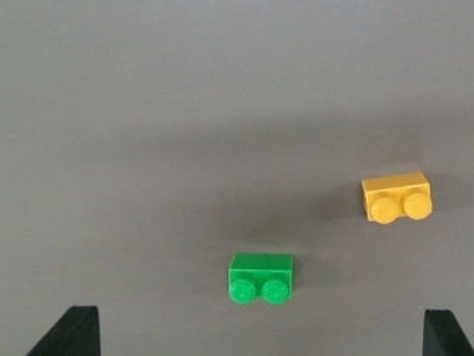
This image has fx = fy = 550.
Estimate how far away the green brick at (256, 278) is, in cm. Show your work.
Actual span ≈ 6.5 cm
Endpoints: (227, 278), (293, 278)
Apparent span = 293 − 227 = 66 px
Depth = focal length × actual span / apparent span = 550 × 6.5 / 66 = 54.2 cm
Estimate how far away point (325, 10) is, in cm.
52.6
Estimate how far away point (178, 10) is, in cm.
52.7
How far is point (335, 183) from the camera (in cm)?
56.1
